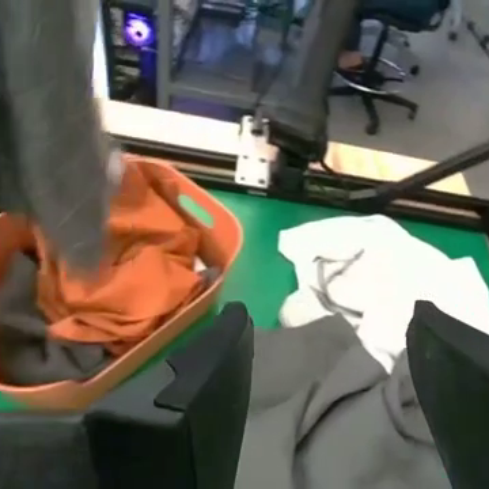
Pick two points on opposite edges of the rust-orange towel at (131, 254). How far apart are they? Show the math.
Actual size: about 17.7 cm
Endpoints: (47, 315), (184, 217)
Size in pixels = sqrt((184 - 47)^2 + (315 - 217)^2) = 168 px
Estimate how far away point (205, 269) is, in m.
0.502
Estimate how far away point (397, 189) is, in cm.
70.1
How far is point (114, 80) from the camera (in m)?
2.104
